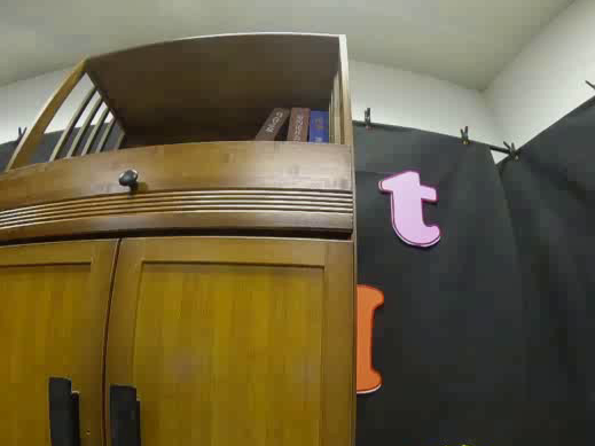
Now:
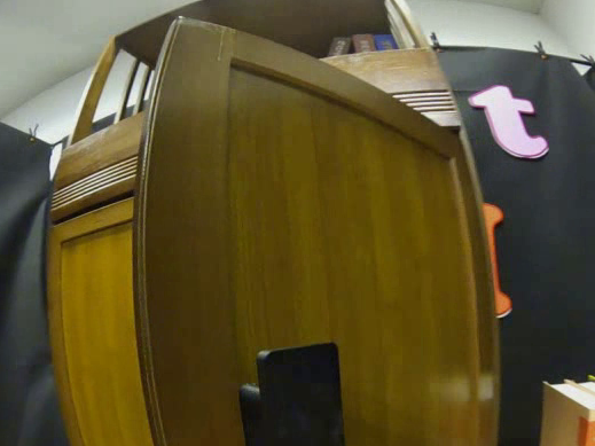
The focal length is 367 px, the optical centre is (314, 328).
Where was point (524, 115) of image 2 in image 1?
[426, 202]
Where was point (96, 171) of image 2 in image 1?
[29, 205]
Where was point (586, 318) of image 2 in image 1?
[450, 392]
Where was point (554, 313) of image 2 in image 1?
[419, 387]
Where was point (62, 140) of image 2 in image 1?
out of view
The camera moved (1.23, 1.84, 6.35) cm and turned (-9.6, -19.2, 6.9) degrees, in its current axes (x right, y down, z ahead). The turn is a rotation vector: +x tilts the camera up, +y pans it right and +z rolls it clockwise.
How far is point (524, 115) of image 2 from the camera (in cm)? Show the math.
In image 1: (426, 202)
Lens distortion: too large to triangulate
Estimated depth ≈ 75.5 cm
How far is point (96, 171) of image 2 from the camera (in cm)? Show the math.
In image 1: (29, 205)
Lens distortion: too large to triangulate
Estimated depth ≈ 42.3 cm
